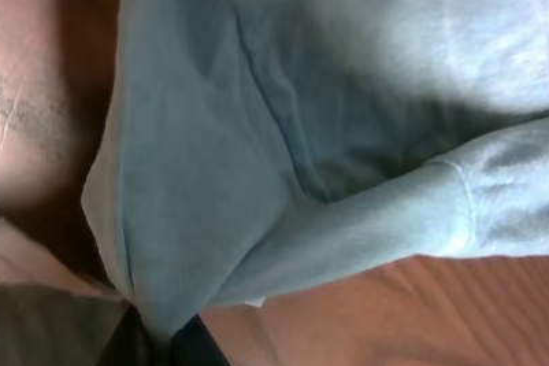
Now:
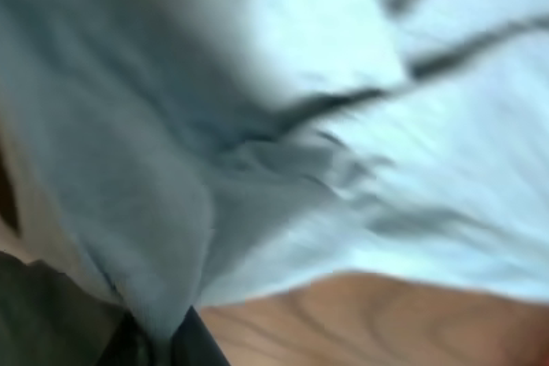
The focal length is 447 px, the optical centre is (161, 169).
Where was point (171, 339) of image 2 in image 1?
on the gripper
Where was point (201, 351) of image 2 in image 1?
on the gripper
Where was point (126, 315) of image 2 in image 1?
on the gripper
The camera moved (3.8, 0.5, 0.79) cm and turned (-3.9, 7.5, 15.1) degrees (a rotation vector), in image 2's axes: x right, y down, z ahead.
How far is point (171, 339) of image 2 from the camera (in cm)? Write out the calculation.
Match in image 1: it moves with the camera, so can't triangulate
Depth by eye ≈ 7.9 cm
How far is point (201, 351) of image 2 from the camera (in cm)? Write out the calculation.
Match in image 1: it moves with the camera, so can't triangulate
Depth by eye ≈ 7.0 cm
